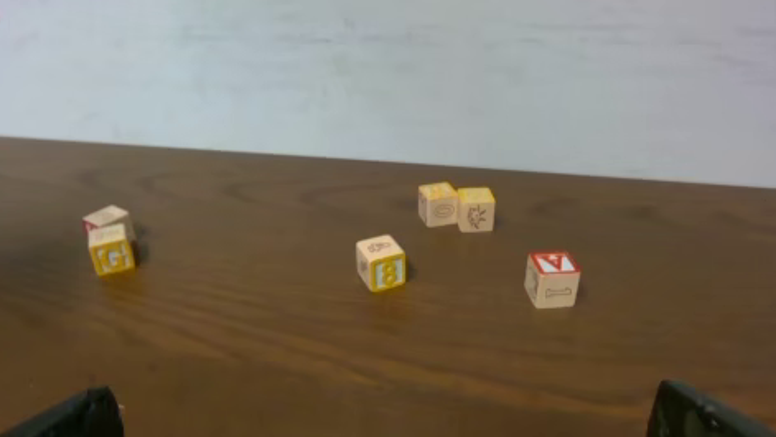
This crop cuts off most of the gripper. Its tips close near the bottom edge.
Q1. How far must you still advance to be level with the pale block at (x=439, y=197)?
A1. 38.1 centimeters

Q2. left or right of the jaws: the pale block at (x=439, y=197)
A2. Right

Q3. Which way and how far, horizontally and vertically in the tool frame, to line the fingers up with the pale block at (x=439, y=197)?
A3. Right by 5.6 centimeters and down by 9.9 centimeters

